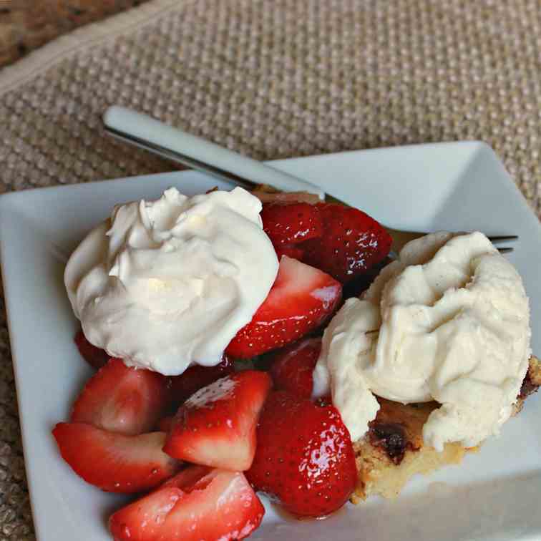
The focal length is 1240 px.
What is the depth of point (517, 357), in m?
0.39
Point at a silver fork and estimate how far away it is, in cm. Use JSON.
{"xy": [229, 163], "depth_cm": 47.9}
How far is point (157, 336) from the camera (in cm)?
38.9
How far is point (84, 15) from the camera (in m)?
0.63
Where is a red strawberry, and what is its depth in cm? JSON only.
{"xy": [115, 457], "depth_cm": 37.8}
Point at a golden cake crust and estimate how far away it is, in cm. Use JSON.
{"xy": [407, 444], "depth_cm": 39.2}
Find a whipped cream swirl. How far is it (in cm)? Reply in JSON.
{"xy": [432, 340], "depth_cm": 37.8}
